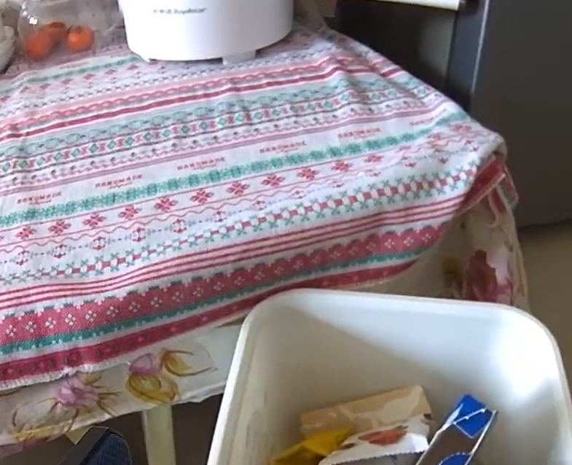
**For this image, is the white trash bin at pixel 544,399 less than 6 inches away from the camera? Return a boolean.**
false

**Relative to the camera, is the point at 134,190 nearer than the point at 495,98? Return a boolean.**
true

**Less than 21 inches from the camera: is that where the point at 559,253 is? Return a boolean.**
false

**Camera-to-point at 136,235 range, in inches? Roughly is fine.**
13

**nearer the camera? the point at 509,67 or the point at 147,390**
point at 147,390

